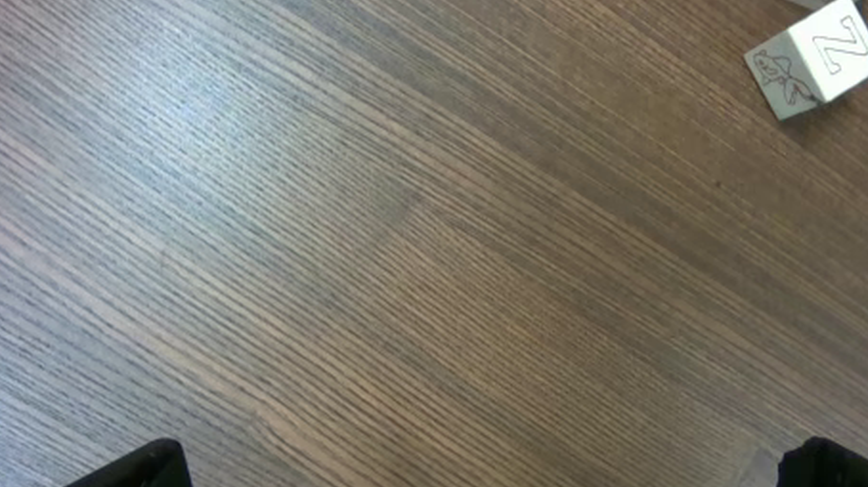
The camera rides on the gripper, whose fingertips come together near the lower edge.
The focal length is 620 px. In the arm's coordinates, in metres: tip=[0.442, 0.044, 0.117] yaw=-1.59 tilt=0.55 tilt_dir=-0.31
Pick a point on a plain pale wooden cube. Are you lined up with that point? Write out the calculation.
Plain pale wooden cube: pixel (821, 58)
Going straight down, the gripper lands at: (431, 370)
Offset right in the picture ≈ 0.137 m
Offset up in the picture ≈ 0.114 m
Picture right, in the arm's axes = (cos(yaw), sin(yaw)) = (cos(-1.59), sin(-1.59)) = (-0.019, -1.000)
Picture up, in the arm's axes = (-sin(yaw), cos(yaw)) = (1.000, -0.019)
Move = offset right × picture right + offset up × picture up = 0.137 × (-0.019, -1.000) + 0.114 × (1.000, -0.019) = (0.111, -0.139) m
New position = tip + move = (0.442, 0.044) + (0.111, -0.139) = (0.553, -0.095) m
Distance to move = √(0.111² + (-0.139)²) = 0.178 m
Lined up (within 0.02 m)? 0.178 ≥ 0.02, so no
